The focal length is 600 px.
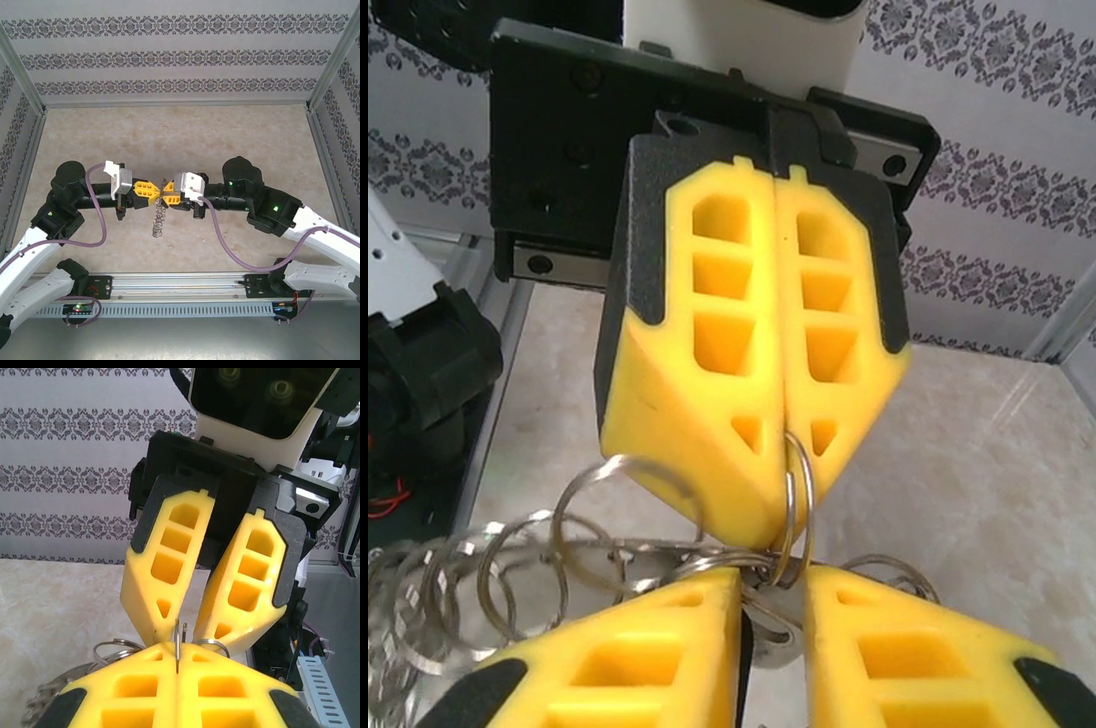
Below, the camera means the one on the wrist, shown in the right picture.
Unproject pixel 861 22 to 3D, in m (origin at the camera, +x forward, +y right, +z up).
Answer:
(0.128, 0.028, 0.074)

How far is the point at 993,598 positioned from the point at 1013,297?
0.470 meters

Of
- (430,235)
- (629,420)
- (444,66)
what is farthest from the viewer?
(430,235)

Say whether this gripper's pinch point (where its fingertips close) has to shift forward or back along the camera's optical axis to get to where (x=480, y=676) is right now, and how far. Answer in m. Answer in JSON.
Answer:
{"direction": "back", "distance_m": 0.030}

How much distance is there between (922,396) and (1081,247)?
1.064 ft

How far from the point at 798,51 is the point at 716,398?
8.7 cm

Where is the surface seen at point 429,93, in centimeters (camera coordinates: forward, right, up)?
(58.6, -28.8, 25.8)

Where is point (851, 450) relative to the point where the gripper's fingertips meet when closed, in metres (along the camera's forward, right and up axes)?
(0.002, 0.013, 0.023)

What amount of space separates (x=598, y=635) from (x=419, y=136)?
671mm

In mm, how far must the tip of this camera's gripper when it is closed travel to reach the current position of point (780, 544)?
9

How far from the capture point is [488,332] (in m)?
0.404

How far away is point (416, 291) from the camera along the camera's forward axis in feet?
1.231

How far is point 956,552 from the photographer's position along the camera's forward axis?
0.530 meters

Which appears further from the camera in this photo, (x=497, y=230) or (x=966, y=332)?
(x=966, y=332)

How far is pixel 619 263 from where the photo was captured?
0.101 m

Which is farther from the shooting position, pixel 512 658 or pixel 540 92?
pixel 540 92

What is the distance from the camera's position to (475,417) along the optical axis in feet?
1.657

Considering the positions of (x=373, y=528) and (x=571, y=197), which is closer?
(x=571, y=197)

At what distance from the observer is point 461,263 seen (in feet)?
2.130

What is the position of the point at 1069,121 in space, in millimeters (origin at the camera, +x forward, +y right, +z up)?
(651, 383, 275)

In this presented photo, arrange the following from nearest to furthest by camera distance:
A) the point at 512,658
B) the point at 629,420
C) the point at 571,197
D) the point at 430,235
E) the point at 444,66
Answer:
the point at 512,658, the point at 629,420, the point at 571,197, the point at 444,66, the point at 430,235

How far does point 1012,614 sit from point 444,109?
2.313 feet

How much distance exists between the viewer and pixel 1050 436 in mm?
696

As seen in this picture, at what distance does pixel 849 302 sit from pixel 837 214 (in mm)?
18

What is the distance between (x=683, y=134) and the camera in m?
0.117

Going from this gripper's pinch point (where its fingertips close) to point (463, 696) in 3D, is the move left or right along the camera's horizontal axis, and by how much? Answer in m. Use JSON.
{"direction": "left", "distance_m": 0.033}

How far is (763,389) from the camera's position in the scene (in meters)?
0.093
